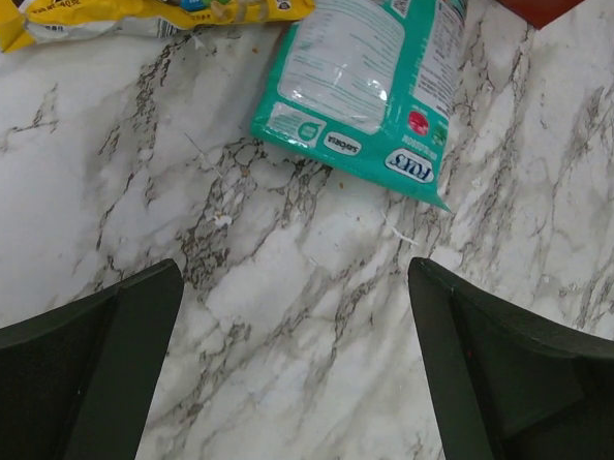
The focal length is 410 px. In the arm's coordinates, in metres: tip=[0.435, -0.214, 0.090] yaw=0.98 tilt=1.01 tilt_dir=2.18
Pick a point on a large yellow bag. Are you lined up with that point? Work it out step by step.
Large yellow bag: at (39, 2)
Where the gripper would land if lowered vertically: (236, 258)
Error right in the picture ≈ -0.082 m
Error up in the picture ≈ 0.094 m
Picture right, in the arm's axes = (cos(yaw), sin(yaw)) = (cos(0.98), sin(0.98)) = (0.557, 0.830)
Picture up, in the arm's axes = (-sin(yaw), cos(yaw)) = (-0.830, 0.557)
Move = error right * picture right + error up * picture up = -0.082 * (0.557, 0.830) + 0.094 * (-0.830, 0.557) = (-0.124, -0.016) m
New position = tip + move = (0.435, -0.214) + (-0.124, -0.016) = (0.311, -0.230) m
Length of the move = sqrt((-0.124)^2 + (-0.016)^2) = 0.125 m
Lined up (within 0.02 m)? 0.125 >= 0.02, so no
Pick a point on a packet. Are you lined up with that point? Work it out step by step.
Packet: at (359, 90)
Where the gripper would land if lowered vertically: (236, 258)
Error right in the picture ≈ 0.052 m
Error up in the picture ≈ 0.083 m
Picture right, in the arm's axes = (cos(yaw), sin(yaw)) = (cos(0.98), sin(0.98)) = (0.557, 0.830)
Picture up, in the arm's axes = (-sin(yaw), cos(yaw)) = (-0.830, 0.557)
Move = error right * picture right + error up * picture up = 0.052 * (0.557, 0.830) + 0.083 * (-0.830, 0.557) = (-0.040, 0.089) m
New position = tip + move = (0.435, -0.214) + (-0.040, 0.089) = (0.395, -0.125) m
Length of the move = sqrt((-0.040)^2 + 0.089^2) = 0.098 m
Lined up (within 0.02 m)? 0.098 >= 0.02, so no
